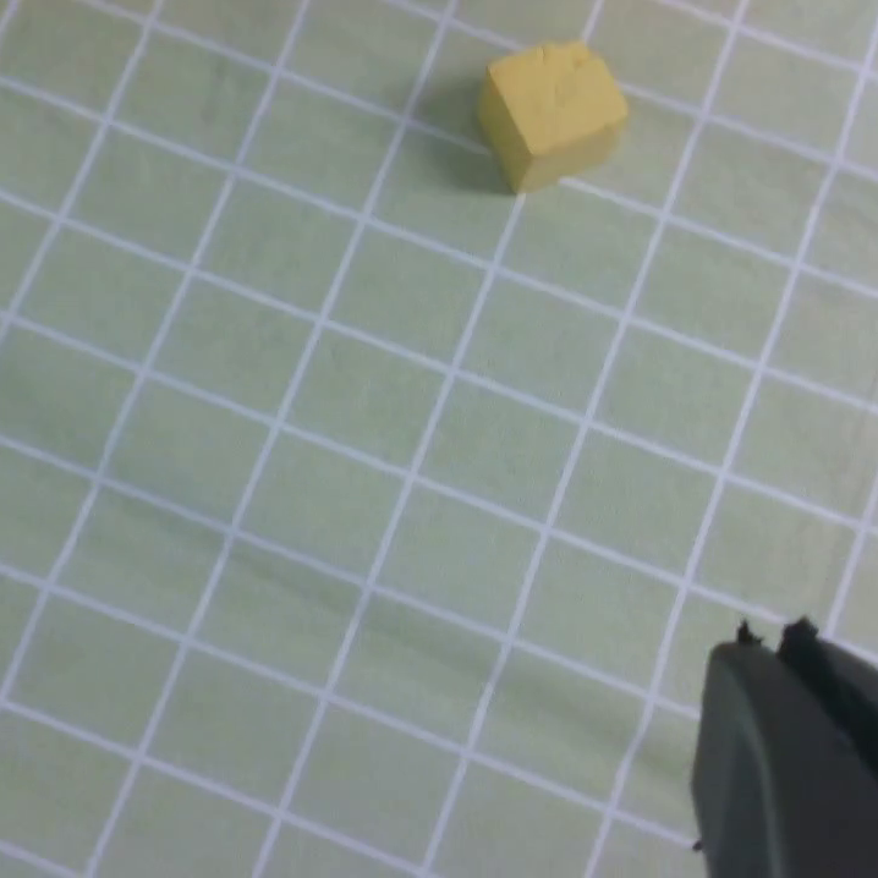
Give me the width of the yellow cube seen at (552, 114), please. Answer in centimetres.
4.6 centimetres or so.
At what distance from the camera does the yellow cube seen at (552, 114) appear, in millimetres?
About 358 millimetres.
